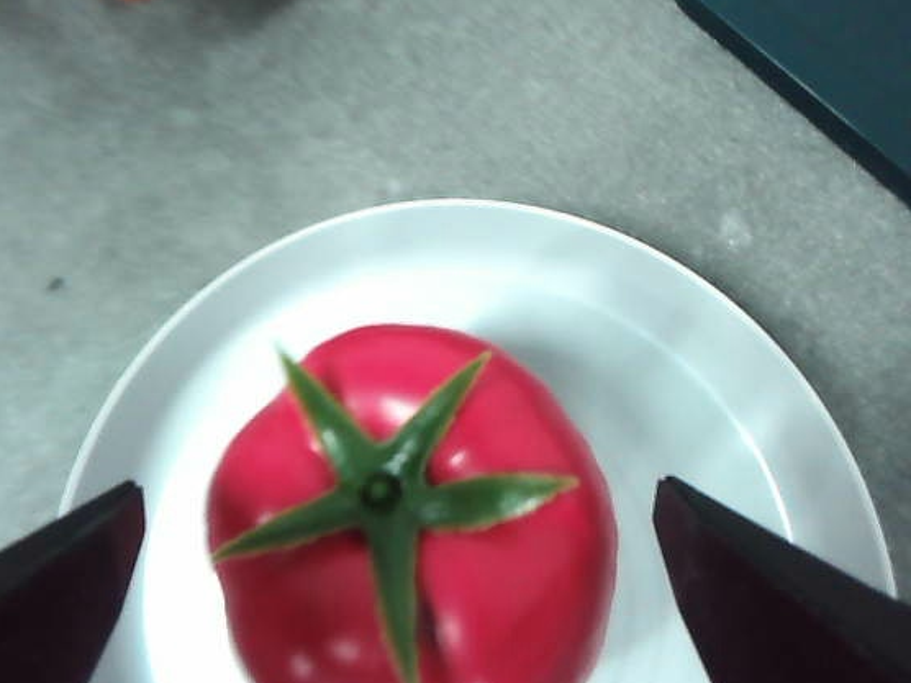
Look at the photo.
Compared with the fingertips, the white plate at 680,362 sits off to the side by 6.6 centimetres to the right.
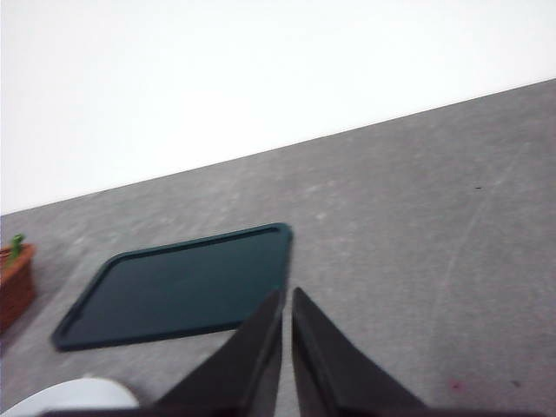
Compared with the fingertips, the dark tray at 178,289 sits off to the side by 12.2 centimetres to the left.
